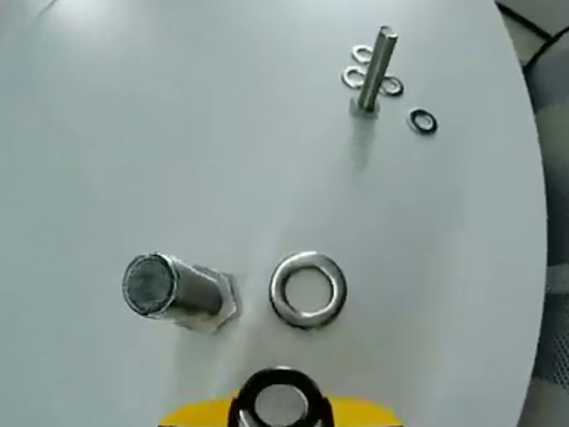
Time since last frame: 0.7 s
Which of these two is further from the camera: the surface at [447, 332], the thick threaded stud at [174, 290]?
The surface at [447, 332]
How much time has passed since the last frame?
0.7 s have passed since the last frame.
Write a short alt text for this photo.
Upright metal bolts and loose washers on a white table.
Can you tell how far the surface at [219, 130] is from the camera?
18.0 cm
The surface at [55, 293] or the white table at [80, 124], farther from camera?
The white table at [80, 124]
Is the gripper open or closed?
It's hard to tell, because only its yellow parts show at the bottom edge.
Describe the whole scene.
A white table with a curved edge holds two metal bolts standing upright, a thick one nearby and a thin one farther away. A large metal washer lies beside the thick bolt, and several small washers lie around the thin one. Grey mesh material is visible past the table's right edge.
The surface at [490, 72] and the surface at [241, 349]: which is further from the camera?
The surface at [490, 72]
